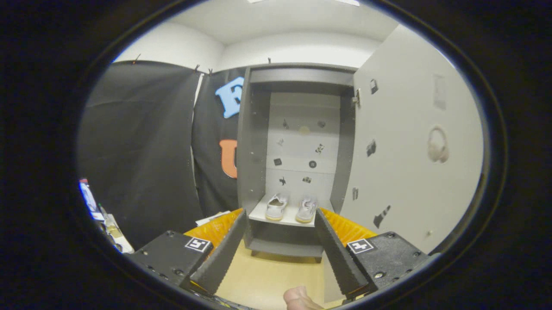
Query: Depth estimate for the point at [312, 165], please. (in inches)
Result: approx. 26.3 in
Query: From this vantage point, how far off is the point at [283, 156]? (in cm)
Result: approx. 69.2 cm
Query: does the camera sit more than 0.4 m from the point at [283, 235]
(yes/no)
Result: yes
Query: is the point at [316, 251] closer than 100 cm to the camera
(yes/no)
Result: yes
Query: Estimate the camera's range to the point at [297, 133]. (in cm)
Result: approx. 66.7 cm
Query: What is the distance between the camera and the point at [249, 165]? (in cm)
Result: approx. 51.6 cm
